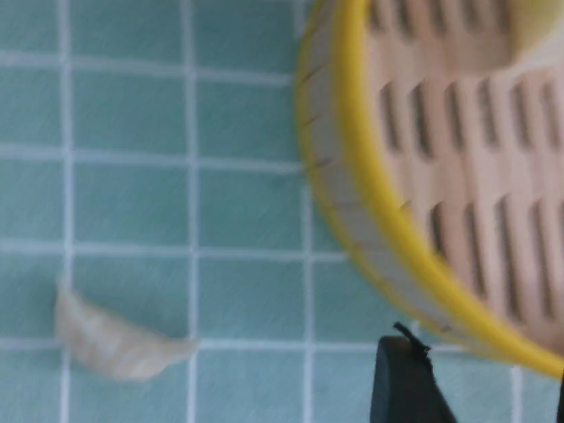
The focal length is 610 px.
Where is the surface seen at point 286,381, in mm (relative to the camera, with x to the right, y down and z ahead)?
(2, 70, 251)

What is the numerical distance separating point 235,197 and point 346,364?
8.4cm

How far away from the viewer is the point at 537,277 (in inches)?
9.84

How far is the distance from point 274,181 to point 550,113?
118 mm

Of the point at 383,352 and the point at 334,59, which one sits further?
the point at 334,59

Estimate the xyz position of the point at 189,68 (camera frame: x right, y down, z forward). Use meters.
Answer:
(-0.038, -0.059, 0.253)

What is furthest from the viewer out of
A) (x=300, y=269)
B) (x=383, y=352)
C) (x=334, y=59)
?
(x=300, y=269)

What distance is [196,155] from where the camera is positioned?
251 millimetres

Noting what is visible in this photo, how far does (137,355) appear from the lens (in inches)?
9.36

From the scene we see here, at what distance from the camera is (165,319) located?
9.52 inches

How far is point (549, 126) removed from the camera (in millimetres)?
263

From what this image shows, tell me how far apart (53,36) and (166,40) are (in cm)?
4.4

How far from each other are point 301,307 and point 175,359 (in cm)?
5.6

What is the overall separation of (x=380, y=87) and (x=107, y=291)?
13.2 cm

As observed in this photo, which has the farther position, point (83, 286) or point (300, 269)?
point (300, 269)

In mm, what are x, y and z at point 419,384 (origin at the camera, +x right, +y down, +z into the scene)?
(21, 27, 96)

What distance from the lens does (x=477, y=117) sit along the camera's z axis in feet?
0.830

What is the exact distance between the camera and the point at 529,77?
10.19 inches

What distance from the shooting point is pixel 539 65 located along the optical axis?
0.259m

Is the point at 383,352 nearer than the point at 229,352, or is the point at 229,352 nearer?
the point at 383,352

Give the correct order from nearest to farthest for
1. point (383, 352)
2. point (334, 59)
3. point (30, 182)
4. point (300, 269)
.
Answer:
point (383, 352), point (334, 59), point (30, 182), point (300, 269)

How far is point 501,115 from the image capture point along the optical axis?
10.01 inches
